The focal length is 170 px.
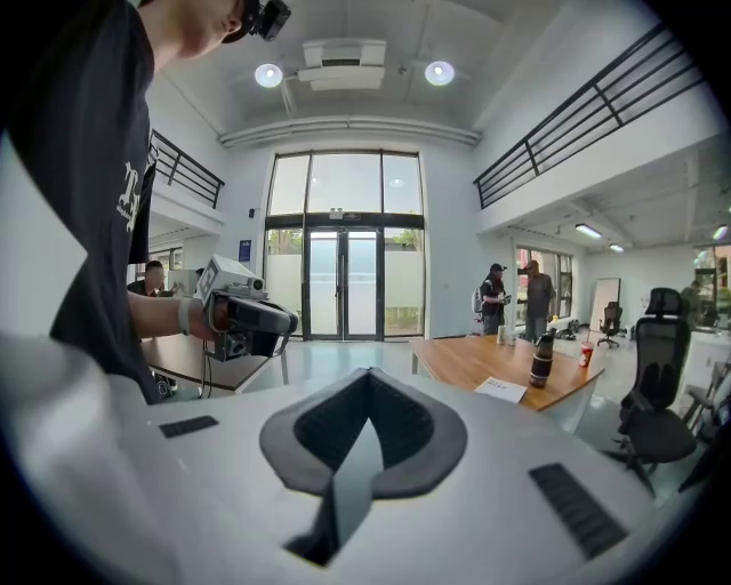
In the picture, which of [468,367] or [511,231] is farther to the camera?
[511,231]

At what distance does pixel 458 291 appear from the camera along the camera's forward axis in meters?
3.491

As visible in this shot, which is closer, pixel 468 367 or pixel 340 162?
pixel 468 367

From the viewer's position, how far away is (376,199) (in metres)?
3.643

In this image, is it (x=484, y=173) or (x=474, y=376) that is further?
(x=484, y=173)

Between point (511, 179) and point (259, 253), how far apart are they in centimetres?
532.8

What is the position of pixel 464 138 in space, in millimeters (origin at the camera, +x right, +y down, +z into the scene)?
(2338, -3640, 3117)

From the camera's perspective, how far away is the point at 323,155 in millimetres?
3574

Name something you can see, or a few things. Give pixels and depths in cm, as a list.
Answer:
- book (501,390): 58.3 cm

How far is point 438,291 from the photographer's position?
347.2cm

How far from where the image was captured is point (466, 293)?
11.479ft

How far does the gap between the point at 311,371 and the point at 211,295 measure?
98.76 inches

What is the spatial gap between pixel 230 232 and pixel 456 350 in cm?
461.6

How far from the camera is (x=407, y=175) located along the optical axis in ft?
12.066

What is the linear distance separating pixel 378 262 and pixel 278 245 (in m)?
2.295

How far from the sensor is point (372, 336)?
12.068ft

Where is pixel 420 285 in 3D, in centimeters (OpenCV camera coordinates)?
(115.9, -5.4, 374.0)

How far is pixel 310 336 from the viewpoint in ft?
11.844
